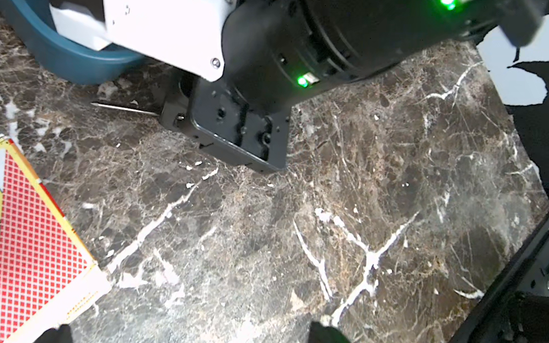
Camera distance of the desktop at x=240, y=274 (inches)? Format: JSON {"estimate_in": 10.8}
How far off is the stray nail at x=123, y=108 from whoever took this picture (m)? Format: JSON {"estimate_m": 0.236}
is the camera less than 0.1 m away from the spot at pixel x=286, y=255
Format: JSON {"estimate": false}
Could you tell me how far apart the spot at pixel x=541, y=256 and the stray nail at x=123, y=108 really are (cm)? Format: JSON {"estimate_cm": 61.0}
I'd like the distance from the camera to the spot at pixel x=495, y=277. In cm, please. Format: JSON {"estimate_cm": 50.5}
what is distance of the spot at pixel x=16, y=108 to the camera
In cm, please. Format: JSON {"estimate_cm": 18.9}
